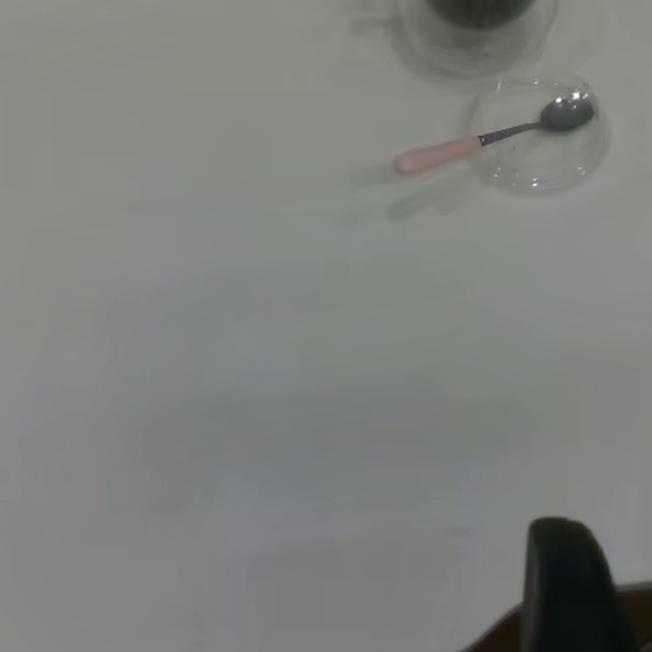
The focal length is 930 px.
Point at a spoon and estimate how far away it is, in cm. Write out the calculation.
Position in the image: (565, 113)
Opposite edges: (395, 161), (593, 106)
Apparent size = √((593 - 395)² + (161 - 106)²) = 205 px
Real size ≈ 13.0 cm
Distance = focal length × real size / apparent size = 930 × 13.0 / 205 = 59.0 cm
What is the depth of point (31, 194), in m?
0.573
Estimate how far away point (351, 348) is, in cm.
52.3
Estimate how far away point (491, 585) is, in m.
0.464
